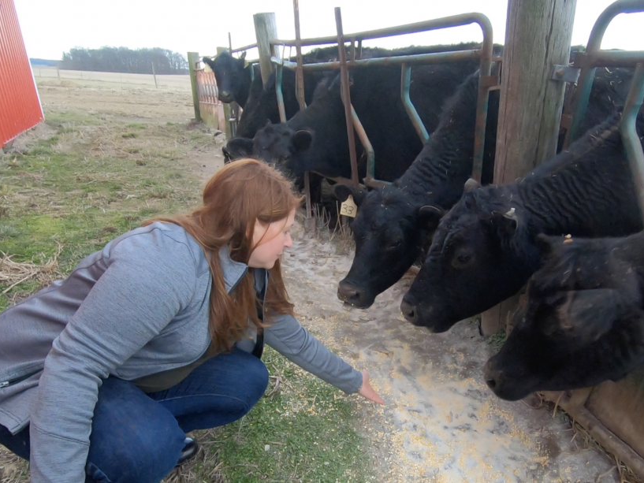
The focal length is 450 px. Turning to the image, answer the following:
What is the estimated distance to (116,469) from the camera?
1695 mm

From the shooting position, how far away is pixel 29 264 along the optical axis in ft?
13.6

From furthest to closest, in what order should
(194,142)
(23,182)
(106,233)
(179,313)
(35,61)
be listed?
(35,61)
(194,142)
(23,182)
(106,233)
(179,313)

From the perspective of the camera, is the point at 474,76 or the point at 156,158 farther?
the point at 156,158

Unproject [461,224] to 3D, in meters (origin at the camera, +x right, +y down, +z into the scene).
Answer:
(0.85, -0.10, 2.67)

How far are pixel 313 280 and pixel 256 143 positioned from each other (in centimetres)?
236

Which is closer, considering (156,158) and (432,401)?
(432,401)

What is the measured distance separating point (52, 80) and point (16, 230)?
37490 mm

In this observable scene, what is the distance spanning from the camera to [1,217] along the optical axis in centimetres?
532

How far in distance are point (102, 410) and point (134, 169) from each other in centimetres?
724

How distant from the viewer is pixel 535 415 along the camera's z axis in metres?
2.64

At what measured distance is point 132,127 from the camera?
13.8 metres

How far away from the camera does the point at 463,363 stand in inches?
124

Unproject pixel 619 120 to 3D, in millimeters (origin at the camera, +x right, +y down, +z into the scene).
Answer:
(1821, -739, 2641)

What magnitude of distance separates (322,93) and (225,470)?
497 cm

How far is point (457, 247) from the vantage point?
2678 millimetres

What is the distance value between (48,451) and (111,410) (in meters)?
0.30

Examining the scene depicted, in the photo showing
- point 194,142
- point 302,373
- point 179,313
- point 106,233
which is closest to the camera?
point 179,313

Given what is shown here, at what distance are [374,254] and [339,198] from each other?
4.27 feet

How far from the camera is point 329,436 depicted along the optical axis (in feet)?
8.22

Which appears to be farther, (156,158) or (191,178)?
(156,158)

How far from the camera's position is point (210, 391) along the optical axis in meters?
2.15

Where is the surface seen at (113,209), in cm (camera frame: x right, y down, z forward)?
(-269, -42, 601)
